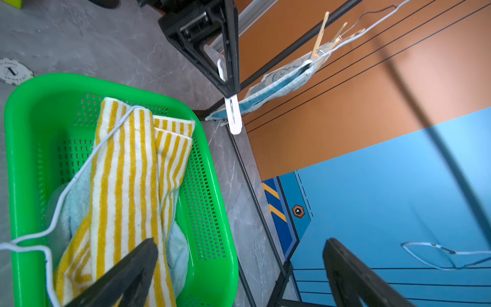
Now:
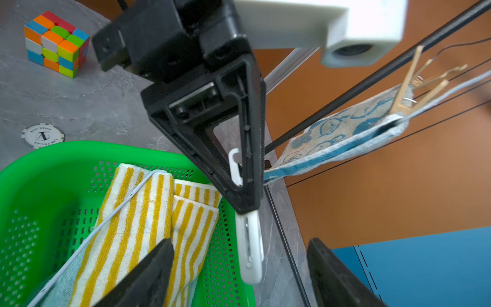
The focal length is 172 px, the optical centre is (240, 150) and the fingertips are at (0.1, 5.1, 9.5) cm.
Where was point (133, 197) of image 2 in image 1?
[121, 126]
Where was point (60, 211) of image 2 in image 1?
[54, 138]
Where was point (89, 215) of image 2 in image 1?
[78, 144]
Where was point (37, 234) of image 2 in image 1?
[41, 154]
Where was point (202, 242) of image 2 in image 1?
[181, 162]
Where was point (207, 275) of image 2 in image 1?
[186, 190]
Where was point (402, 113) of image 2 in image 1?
[314, 60]
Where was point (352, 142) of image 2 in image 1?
[285, 80]
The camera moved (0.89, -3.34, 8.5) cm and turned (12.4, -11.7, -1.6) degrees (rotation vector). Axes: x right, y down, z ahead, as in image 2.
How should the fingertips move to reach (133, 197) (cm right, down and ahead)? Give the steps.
Same point in image 1: (121, 126)
Lens distortion: small
Corrected for the turn = (121, 126) rotated by (-12.4, 11.7, 1.6) degrees = (168, 162)
Shift in x = 168 - 133 = 35 px
Pixels from centre = 168 - 240 = -72 px
Depth = (focal length * move right - pixels from centre * move ahead) / shift = (172 * 0.89 - (-72) * 8.5) / 35 = (153.08 - (-612)) / 35 = 765.08 / 35 = 21.9 cm
Right of the camera ≈ -13.7 cm
Down from the camera ≈ 5.7 cm
Offset = (right, down, depth) - fingertips = (-13.7, 5.7, 21.9) - (0.1, 5.1, 9.5) = (-13.8, 0.6, 12.4) cm
Would closing now pinch that exact spot? no
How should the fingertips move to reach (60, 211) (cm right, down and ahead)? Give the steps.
Same point in image 1: (54, 138)
Lens distortion: small
Corrected for the turn = (54, 138) rotated by (-12.4, 11.7, 1.6) degrees = (116, 170)
Shift in x = 116 - 60 = 56 px
Pixels from centre = 116 - 240 = -124 px
Depth = (focal length * move right - pixels from centre * move ahead) / shift = (172 * 0.89 - (-124) * 8.5) / 56 = (153.08 - (-1054)) / 56 = 1207.08 / 56 = 21.6 cm
Right of the camera ≈ -22.6 cm
Down from the camera ≈ 7.2 cm
Offset = (right, down, depth) - fingertips = (-22.6, 7.2, 21.6) - (0.1, 5.1, 9.5) = (-22.7, 2.1, 12.1) cm
Would closing now pinch that exact spot? no
